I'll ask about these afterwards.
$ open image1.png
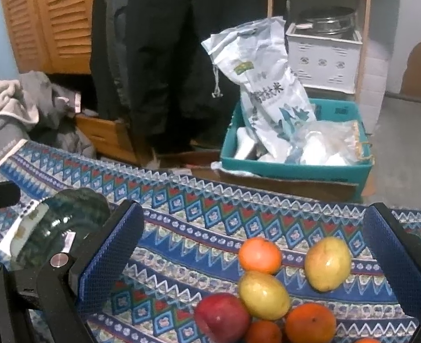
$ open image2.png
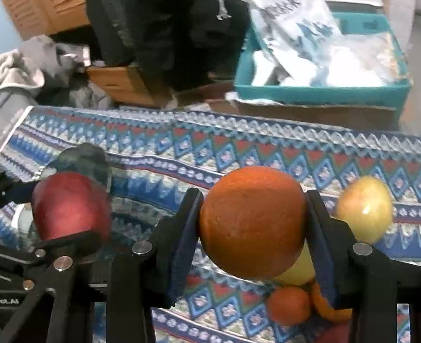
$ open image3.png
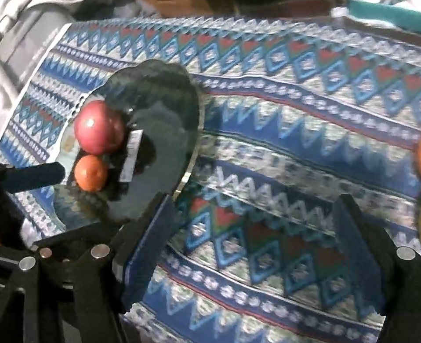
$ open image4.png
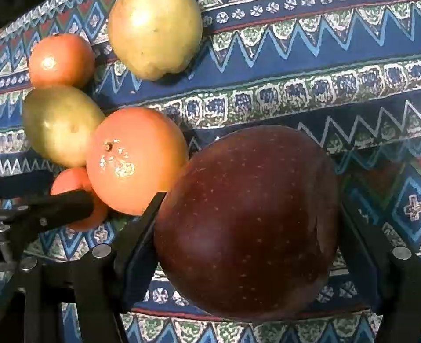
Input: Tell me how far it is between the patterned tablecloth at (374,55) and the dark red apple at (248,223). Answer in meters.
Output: 0.156
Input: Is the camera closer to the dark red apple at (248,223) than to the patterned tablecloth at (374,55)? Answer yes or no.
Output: yes
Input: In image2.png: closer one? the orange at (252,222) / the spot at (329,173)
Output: orange at (252,222)
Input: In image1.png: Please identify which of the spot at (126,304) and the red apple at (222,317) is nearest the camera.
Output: red apple at (222,317)
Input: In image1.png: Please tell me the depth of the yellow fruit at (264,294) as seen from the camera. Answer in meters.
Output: 0.321
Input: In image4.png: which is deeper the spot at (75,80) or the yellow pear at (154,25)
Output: spot at (75,80)
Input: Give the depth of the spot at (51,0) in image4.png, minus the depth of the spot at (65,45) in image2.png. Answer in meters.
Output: -0.710
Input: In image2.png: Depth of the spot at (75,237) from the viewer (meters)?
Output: 0.161
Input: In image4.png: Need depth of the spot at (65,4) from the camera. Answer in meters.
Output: 0.247
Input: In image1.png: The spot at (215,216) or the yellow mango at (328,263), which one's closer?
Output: yellow mango at (328,263)
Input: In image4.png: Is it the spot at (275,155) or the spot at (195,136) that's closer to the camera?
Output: spot at (275,155)
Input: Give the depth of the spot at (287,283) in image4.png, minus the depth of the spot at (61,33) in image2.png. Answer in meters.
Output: -0.876
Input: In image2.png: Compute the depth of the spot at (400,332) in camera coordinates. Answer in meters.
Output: 0.214
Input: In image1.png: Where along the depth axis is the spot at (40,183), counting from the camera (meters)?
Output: 0.603
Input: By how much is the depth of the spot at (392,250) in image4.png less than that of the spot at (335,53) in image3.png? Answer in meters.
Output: 0.195
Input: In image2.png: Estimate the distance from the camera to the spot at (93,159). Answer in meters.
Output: 0.455
